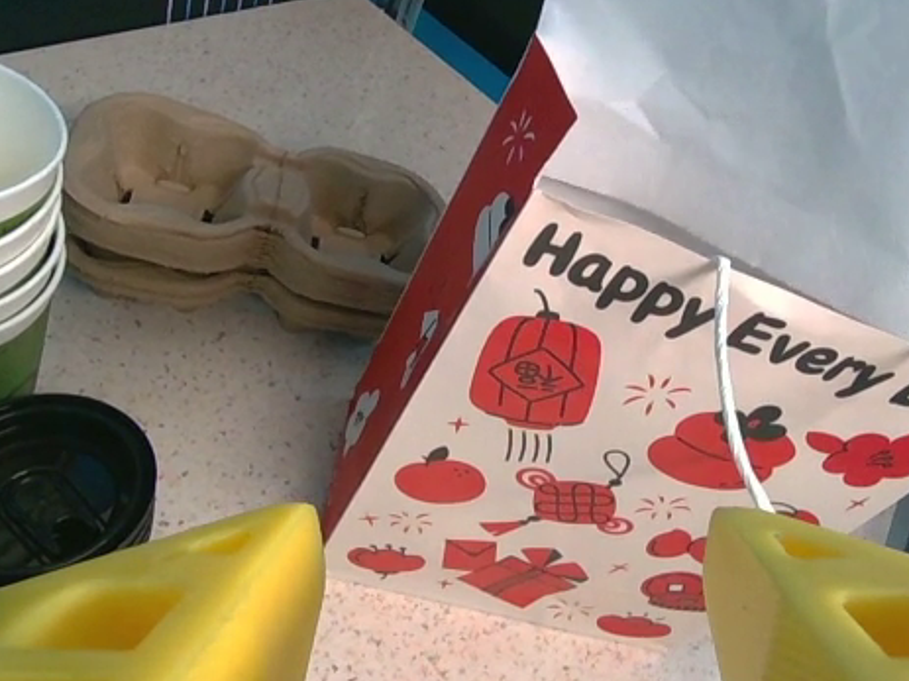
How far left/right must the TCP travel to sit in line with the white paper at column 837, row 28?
To be in line with the white paper at column 837, row 28, the fingertips should slide 4 inches to the right.

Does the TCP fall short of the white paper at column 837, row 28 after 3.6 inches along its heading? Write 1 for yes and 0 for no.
1

